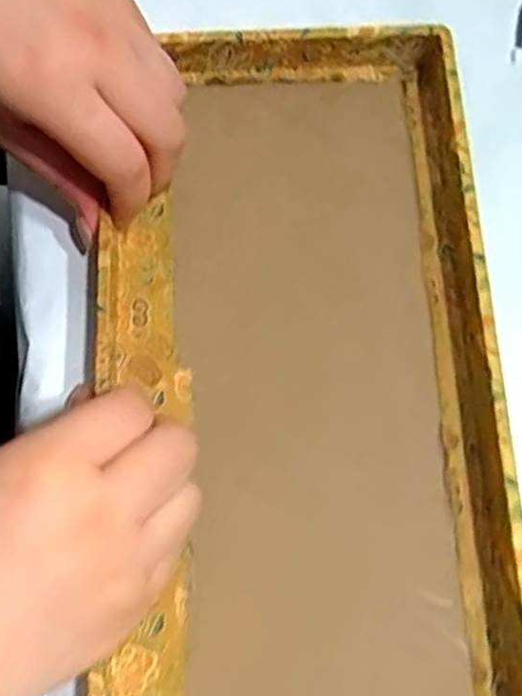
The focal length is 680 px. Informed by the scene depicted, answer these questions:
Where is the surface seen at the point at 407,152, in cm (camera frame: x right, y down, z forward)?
(7.1, -9.8, 35.5)

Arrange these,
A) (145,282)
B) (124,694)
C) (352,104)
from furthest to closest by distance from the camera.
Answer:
(352,104)
(145,282)
(124,694)

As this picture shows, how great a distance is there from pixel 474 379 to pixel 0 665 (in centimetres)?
22.1

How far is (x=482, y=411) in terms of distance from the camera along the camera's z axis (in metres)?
0.305

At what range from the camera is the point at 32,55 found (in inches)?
9.83

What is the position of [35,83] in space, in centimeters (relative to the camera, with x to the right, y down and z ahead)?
(-8.7, -10.0, 25.2)

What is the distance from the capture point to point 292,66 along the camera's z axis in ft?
1.178

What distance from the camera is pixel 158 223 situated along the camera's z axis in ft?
1.104

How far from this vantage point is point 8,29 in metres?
0.248

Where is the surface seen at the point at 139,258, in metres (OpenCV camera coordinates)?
(-0.061, -0.043, 0.326)

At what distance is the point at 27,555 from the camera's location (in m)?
0.204

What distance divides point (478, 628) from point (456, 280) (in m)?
0.151

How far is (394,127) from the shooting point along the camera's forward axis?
14.08 inches

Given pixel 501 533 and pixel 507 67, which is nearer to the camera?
pixel 501 533

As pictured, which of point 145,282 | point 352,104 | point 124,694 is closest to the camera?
point 124,694

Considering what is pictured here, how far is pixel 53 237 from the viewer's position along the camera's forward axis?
330 millimetres

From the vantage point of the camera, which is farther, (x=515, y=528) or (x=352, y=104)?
(x=352, y=104)

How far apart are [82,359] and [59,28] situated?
141mm

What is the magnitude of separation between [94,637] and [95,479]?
5.1 cm

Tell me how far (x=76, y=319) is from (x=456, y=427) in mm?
181

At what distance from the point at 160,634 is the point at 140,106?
216 mm

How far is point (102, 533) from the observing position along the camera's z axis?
0.707 feet
